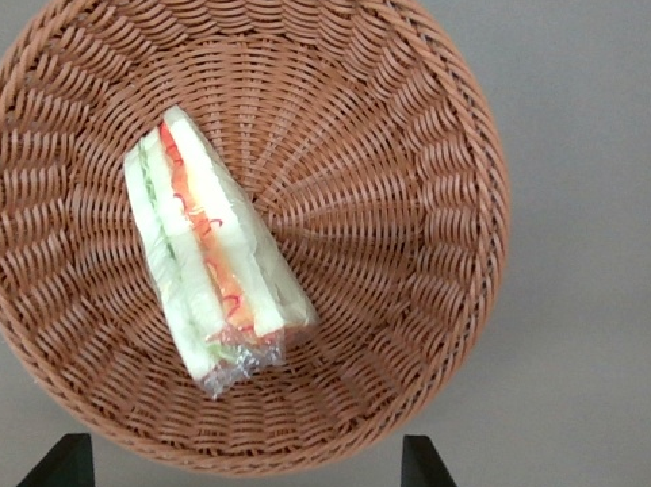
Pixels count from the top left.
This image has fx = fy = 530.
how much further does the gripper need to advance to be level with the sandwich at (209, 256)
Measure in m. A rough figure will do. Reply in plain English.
The forward offset of the sandwich at (209, 256) from the gripper's fingertips along the gripper's axis is 0.08 m.
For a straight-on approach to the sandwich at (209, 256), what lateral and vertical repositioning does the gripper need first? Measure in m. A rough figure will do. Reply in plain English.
Lining the jaws up with the sandwich at (209, 256) requires a translation of 0.02 m to the left and 0.05 m up.
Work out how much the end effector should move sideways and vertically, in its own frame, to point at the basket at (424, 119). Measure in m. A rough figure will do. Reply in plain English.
The sideways and vertical offset from the gripper's axis to the basket at (424, 119) is 0.09 m to the right and 0.12 m up.
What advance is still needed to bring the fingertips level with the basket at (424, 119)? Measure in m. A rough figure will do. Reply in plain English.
Counting only the direction the gripper points, the basket at (424, 119) is ahead of the jaw tips by 0.14 m.
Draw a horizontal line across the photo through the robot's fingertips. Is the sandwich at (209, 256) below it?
No.
